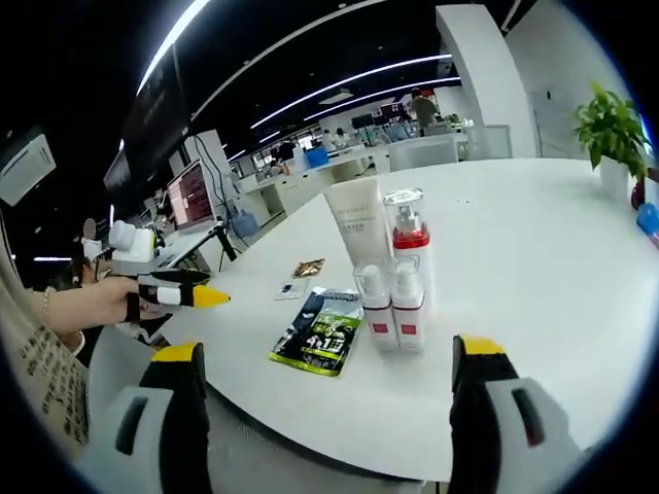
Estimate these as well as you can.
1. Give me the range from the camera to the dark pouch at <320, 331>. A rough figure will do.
about 29 cm
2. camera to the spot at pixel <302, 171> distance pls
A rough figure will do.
about 289 cm
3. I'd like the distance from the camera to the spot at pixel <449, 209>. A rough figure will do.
about 49 cm
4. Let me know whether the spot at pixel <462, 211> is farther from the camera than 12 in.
yep
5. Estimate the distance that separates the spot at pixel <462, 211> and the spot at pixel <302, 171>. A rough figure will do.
about 271 cm
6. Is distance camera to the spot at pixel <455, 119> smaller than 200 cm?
nope
